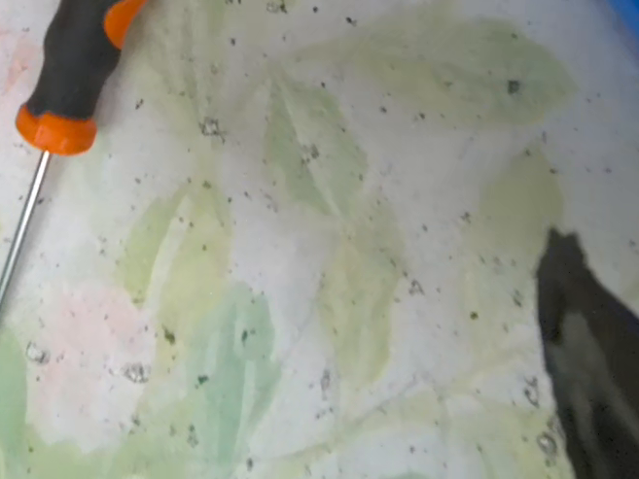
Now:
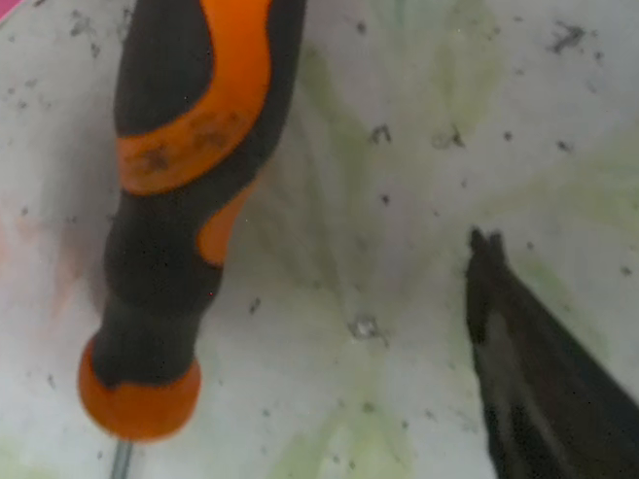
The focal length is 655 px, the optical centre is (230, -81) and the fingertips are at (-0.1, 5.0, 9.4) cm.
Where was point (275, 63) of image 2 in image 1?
out of view
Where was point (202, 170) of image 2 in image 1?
out of view
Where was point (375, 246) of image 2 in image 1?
[223, 72]
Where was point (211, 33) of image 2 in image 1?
out of view
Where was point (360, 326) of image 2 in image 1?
[207, 126]
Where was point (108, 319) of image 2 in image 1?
[40, 75]
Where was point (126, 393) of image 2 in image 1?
[47, 120]
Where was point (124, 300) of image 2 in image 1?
[53, 57]
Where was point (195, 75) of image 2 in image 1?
out of view
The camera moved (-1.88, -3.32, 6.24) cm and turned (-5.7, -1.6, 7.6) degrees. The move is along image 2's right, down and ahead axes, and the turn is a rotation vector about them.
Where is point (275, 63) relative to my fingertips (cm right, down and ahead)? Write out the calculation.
In image 1: out of view, so can't triangulate
Estimated depth ≈ 9.1 cm
Right of the camera = (x - centre x) · depth / focal length = (275 - 230) · 9.1 / 655 = 0.6 cm
Down from the camera = (y - centre y) · depth / focal length = (63 - (-81)) · 9.1 / 655 = 2.0 cm
Offset = (right, down, depth) - fingertips = (0.6, 2.0, 9.1) - (-0.1, 5.0, 9.4) = (0.7, -3.0, -0.3) cm
Between the fingers? no
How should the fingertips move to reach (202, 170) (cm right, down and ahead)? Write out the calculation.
In image 1: out of view, so can't triangulate
Estimated depth ≈ 9.1 cm
Right of the camera ≈ -0.4 cm
Down from the camera ≈ 3.3 cm
Offset = (right, down, depth) - fingertips = (-0.4, 3.3, 9.1) - (-0.1, 5.0, 9.4) = (-0.3, -1.7, -0.3) cm
Between the fingers? maybe
